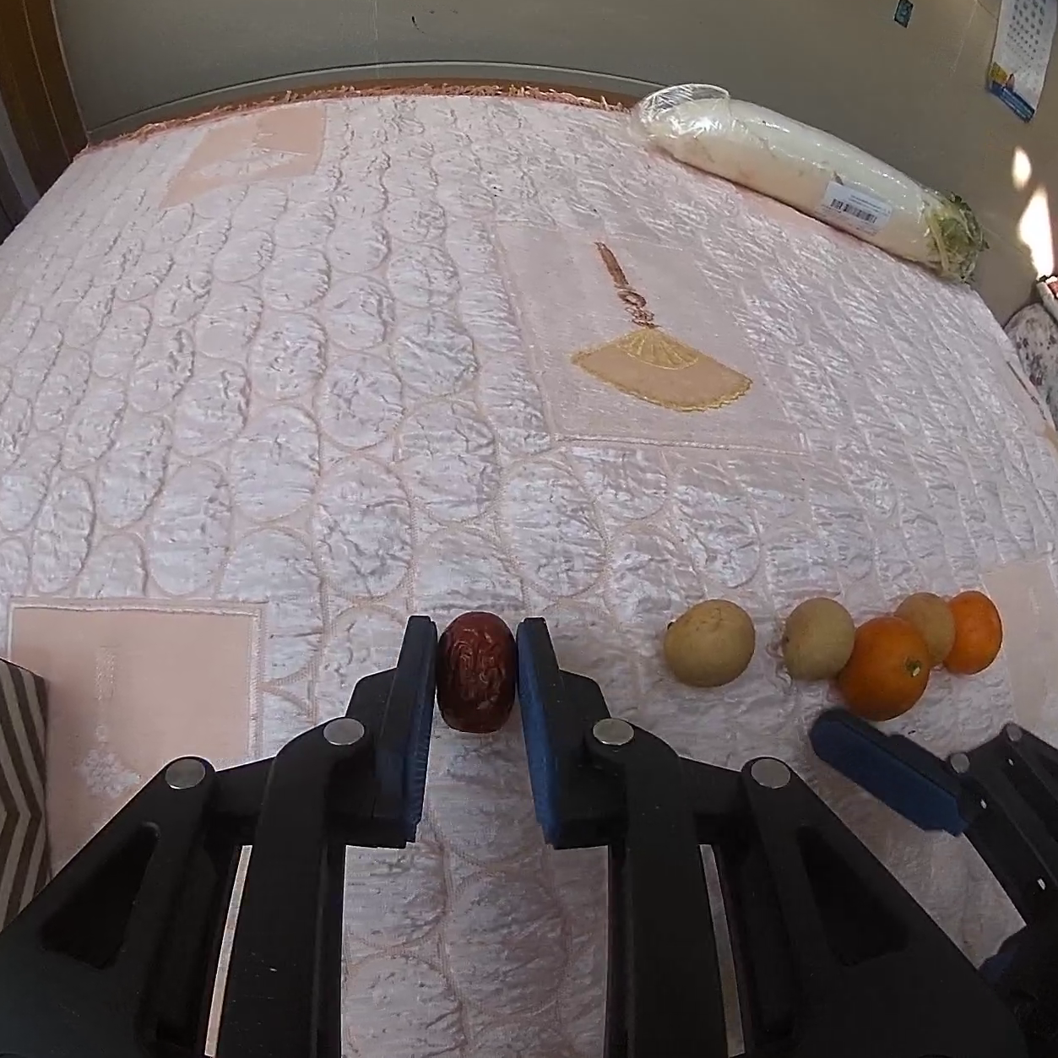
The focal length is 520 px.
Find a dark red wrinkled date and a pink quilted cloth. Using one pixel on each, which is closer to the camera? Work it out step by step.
Dark red wrinkled date: pixel (476, 670), depth ≈ 11.0 cm
Pink quilted cloth: pixel (328, 366), depth ≈ 17.6 cm
Comparison: 11.0 < 17.6
Closer: dark red wrinkled date
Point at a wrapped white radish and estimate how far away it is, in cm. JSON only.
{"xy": [810, 176], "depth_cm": 24.1}
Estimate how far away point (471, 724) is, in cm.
11.2
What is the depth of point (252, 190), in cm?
23.7
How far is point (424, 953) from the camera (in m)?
0.095
